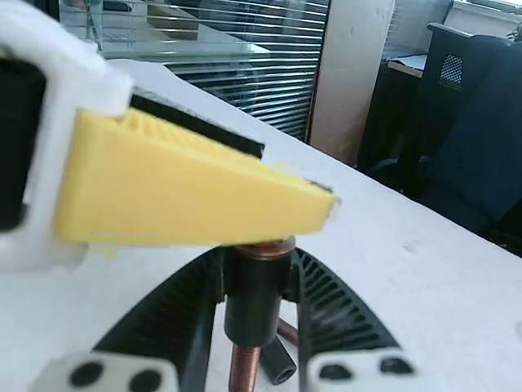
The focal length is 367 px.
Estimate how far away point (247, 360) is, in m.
0.136
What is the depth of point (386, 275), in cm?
37.1
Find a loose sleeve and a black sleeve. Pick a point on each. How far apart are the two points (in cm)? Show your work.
Loose sleeve: pixel (279, 364), depth ≈ 24.2 cm
Black sleeve: pixel (255, 308), depth ≈ 12.5 cm
Difference in the image plane ≈ 7.3 cm
Depth difference = 24.2 - 12.5 = 11.7 cm
Total distance = sqrt(difference in the image plane^2 + depth difference^2) = sqrt(7.3^2 + 11.7^2) = 13.8 cm
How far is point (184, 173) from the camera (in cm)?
8.3
